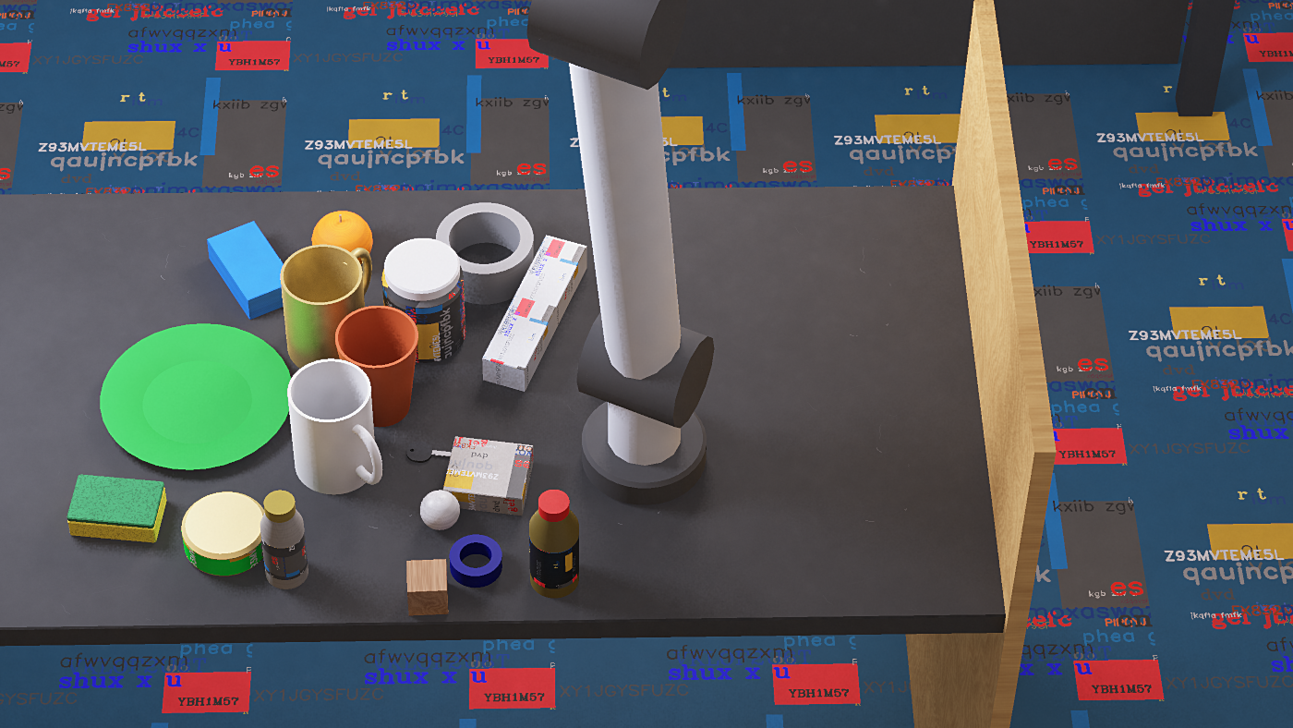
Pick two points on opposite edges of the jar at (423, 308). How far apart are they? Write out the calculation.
Actual size ≈ 13.0 cm
Edge pixels: (420, 238), (427, 362)
Apparent size = sqrt((427 - 420)^2 + (362 - 238)^2) = 124 px
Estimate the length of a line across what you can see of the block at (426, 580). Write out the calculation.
Actual size ≈ 5.3 cm
Edge pixels: (426, 560), (428, 615)
Apparent size = sqrt((428 - 426)^2 + (615 - 560)^2) = 55 px
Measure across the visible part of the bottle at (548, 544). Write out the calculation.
Actual size ≈ 4.7 cm
Edge pixels: (529, 544), (578, 544)
Apparent size = 578 - 529 = 49 px
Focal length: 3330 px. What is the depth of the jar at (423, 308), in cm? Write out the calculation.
Distance = focal length * actual size / apparent size = 3330 * 13.0 / 124 = 349.1 cm
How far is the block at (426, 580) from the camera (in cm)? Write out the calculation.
Distance = focal length * actual size / apparent size = 3330 * 5.3 / 55 = 320.9 cm
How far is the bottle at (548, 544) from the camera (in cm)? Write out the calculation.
Distance = focal length * actual size / apparent size = 3330 * 4.7 / 49 = 319.4 cm
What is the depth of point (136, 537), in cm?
331.9
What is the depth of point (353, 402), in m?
3.38
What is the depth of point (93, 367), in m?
3.48
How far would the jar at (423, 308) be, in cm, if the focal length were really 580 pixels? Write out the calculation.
Distance = focal length * actual size / apparent size = 580 * 13.0 / 124 = 60.8 cm
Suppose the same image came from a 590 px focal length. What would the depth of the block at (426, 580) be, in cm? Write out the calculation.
Distance = focal length * actual size / apparent size = 590 * 5.3 / 55 = 56.9 cm
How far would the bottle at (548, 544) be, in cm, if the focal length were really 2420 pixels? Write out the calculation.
Distance = focal length * actual size / apparent size = 2420 * 4.7 / 49 = 232.1 cm
